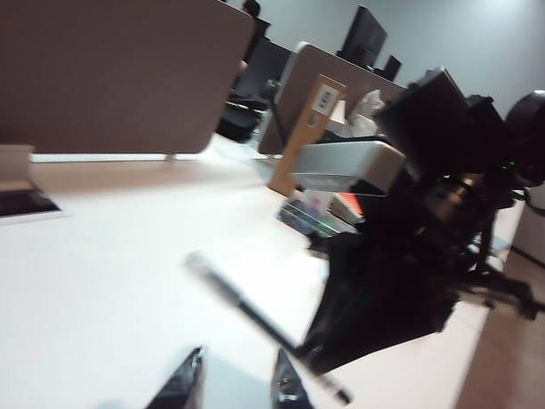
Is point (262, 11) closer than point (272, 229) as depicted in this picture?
No

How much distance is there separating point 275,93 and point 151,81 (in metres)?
0.340

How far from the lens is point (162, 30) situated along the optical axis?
0.700 m

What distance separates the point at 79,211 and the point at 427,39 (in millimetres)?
4253

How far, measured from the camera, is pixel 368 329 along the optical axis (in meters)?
0.239

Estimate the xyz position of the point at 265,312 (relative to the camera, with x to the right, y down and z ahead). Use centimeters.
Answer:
(-0.9, 15.1, 57.0)

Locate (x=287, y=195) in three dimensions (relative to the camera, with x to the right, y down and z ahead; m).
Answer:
(0.037, -0.021, 1.013)

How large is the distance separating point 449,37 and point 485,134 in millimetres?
4325

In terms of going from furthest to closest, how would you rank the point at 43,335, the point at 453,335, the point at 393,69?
the point at 393,69 > the point at 453,335 > the point at 43,335

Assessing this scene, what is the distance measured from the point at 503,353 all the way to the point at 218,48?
90.67 inches

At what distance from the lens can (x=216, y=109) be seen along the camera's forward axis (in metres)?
0.921

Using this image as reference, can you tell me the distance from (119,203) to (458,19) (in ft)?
13.885

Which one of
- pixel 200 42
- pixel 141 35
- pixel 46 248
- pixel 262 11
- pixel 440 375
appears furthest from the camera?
pixel 262 11

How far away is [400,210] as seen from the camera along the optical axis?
0.849ft

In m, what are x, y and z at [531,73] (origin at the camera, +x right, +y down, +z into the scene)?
(2.378, -1.200, 3.716)

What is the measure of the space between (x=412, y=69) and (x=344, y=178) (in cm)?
440.6

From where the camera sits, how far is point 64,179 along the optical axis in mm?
672

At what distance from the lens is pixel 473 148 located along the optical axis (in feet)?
0.915

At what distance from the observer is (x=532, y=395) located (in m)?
1.983

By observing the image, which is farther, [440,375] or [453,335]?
[453,335]

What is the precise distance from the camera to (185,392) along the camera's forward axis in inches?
3.14

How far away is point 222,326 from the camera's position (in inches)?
20.12
